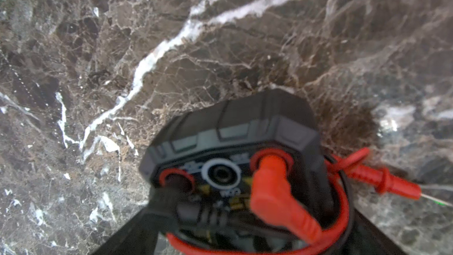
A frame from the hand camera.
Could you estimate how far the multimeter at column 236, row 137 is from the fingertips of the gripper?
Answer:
about 54 millimeters
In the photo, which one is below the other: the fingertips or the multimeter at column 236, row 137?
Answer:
the fingertips
